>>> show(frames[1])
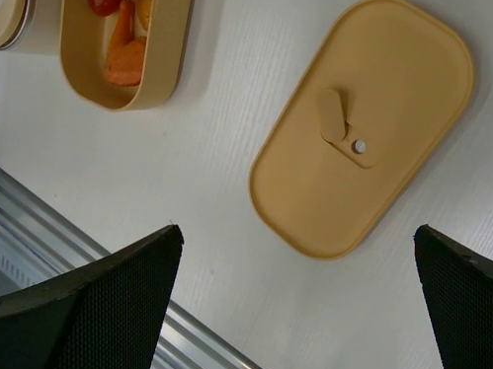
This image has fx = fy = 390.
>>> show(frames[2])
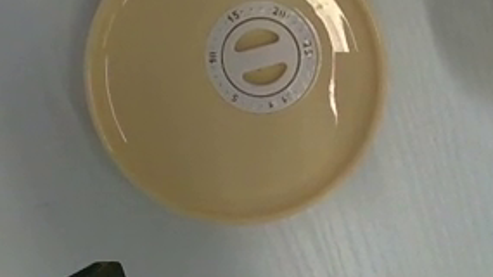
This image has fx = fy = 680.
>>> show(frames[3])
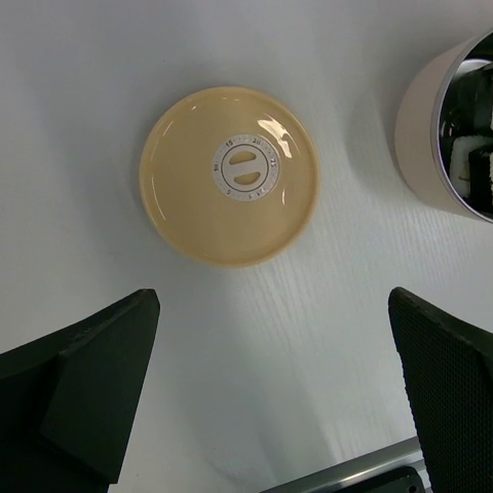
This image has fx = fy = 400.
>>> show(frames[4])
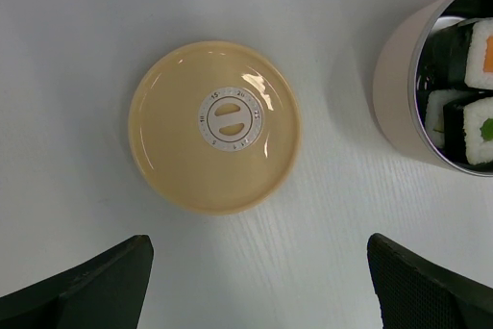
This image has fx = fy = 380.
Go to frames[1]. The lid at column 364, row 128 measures 101mm across.
